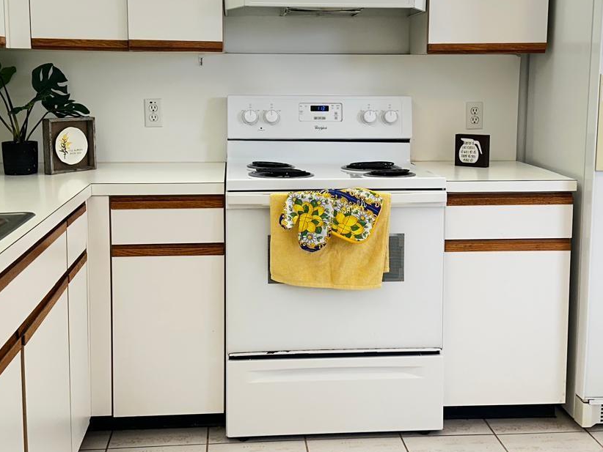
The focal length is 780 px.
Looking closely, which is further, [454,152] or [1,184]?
[454,152]

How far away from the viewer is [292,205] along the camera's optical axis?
8.33 feet

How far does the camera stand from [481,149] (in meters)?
3.07

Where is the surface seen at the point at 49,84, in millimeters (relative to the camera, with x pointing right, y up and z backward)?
(-941, 531, -2886)

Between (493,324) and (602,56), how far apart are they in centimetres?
100

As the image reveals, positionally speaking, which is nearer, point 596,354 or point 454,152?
point 596,354

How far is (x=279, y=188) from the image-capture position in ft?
8.56

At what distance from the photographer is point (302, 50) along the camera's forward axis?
319 centimetres

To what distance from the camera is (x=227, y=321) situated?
2.69 meters

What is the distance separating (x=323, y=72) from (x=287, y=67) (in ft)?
0.50

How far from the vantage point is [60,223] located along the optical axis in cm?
219

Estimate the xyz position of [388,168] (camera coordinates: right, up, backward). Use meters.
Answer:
(0.33, 0.22, -2.94)

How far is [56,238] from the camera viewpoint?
2.11 meters

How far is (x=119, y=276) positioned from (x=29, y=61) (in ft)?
3.47

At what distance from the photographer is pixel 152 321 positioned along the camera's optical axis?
2.72 m

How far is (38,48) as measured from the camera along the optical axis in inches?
114

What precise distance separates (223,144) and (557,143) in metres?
1.33

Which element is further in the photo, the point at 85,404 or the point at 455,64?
the point at 455,64

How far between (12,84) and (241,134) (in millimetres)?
949

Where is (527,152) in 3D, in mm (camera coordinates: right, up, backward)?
(961, 313, -3272)

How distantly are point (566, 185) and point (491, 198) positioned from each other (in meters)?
0.27
